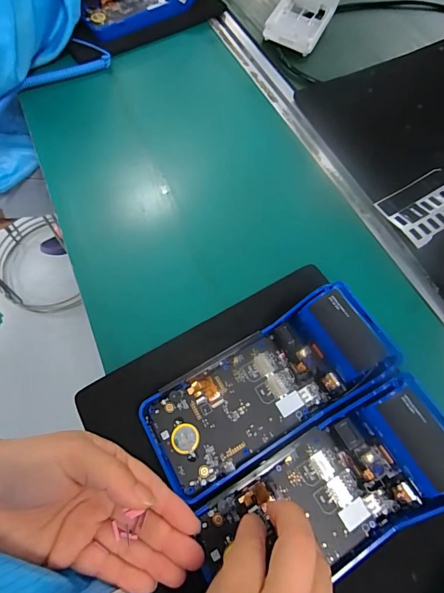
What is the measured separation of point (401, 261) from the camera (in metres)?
0.37

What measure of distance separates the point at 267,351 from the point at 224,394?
0.164 feet

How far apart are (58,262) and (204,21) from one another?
0.91m

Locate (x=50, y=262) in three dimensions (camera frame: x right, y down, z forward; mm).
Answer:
(-582, -118, 1191)

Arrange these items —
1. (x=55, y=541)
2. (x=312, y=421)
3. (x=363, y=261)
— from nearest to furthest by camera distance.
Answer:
(x=55, y=541) → (x=312, y=421) → (x=363, y=261)

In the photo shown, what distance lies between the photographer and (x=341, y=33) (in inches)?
21.83

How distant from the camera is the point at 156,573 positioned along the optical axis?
23.2 centimetres

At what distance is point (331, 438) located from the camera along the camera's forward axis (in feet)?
0.91

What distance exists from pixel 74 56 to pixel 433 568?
663 mm

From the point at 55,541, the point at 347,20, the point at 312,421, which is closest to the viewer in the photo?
the point at 55,541

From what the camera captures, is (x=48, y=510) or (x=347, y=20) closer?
(x=48, y=510)

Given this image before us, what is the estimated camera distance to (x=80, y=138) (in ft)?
1.70

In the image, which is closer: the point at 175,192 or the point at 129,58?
the point at 129,58

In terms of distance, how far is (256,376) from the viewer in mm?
295

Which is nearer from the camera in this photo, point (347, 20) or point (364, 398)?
point (364, 398)

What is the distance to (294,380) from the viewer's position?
0.970 feet

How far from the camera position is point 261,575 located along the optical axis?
0.20m

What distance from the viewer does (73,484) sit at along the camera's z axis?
22.1cm

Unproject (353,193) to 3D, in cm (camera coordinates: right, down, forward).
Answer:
(14.7, -11.7, 39.7)

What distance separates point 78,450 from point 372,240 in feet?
1.10

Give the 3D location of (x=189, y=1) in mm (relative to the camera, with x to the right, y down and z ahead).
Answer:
(-48, -442, 508)

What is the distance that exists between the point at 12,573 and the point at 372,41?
75.1cm

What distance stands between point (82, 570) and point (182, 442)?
0.09 metres
